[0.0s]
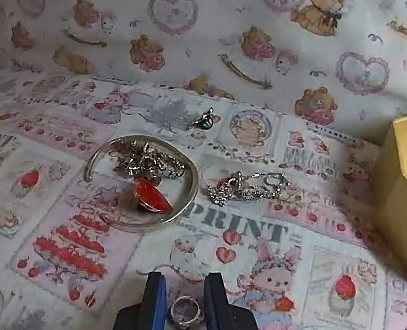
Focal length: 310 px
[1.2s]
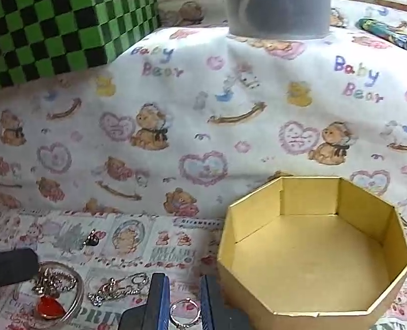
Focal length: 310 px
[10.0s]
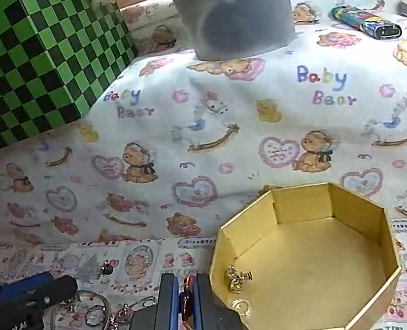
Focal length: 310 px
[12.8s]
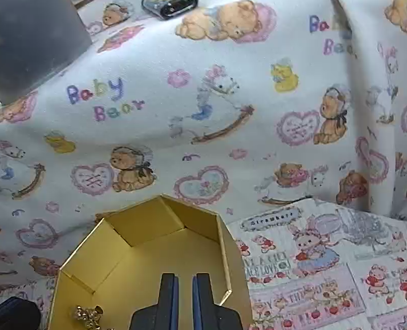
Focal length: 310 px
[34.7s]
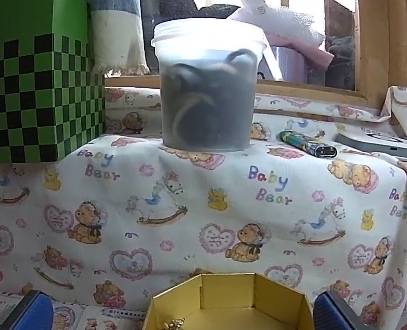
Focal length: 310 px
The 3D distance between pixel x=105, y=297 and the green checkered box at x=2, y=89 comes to 20.1 cm.
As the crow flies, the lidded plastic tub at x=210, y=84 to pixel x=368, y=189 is 15.5 cm.
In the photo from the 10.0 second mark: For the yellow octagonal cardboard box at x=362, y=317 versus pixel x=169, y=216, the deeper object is pixel x=169, y=216.
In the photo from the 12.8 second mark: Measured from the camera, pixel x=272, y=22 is 14.5 cm away.
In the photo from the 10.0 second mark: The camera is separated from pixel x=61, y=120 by 20.0 cm.
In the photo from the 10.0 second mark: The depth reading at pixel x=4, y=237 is 33.8 cm.
